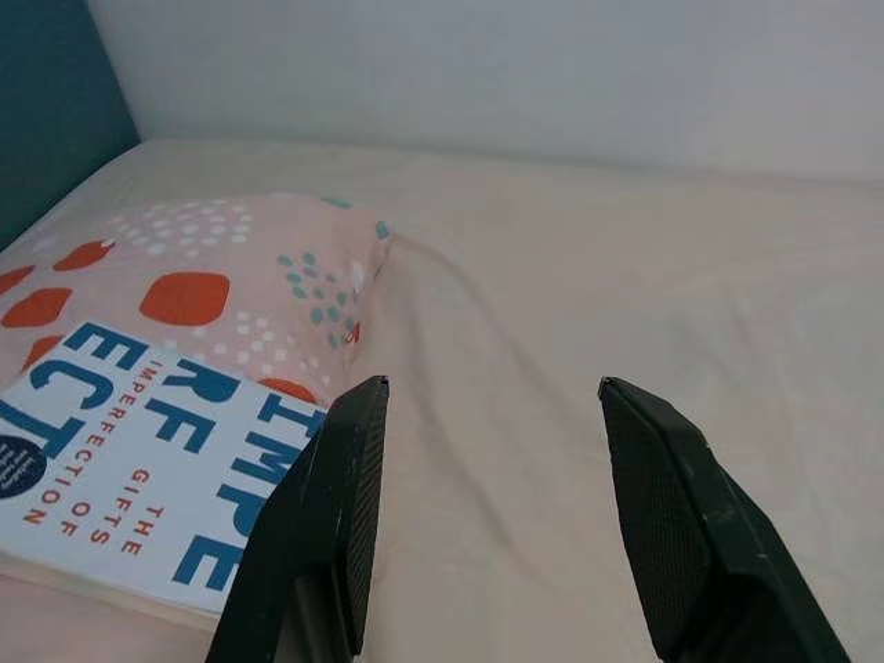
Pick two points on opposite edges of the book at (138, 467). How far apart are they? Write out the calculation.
Physical size: about 13.9 cm
Opposite edges: (91, 596), (180, 356)
Size in pixels = sqrt((180 - 91)^2 + (596 - 356)^2) = 256 px
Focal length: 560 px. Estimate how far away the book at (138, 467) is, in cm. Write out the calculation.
Depth = focal length * physical size / size in pixels = 560 * 13.9 / 256 = 30.4 cm
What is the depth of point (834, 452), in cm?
48.2
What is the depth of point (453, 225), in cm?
74.0
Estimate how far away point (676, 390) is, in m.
0.535
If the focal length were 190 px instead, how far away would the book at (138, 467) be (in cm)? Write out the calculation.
Depth = focal length * physical size / size in pixels = 190 * 13.9 / 256 = 10.3 cm
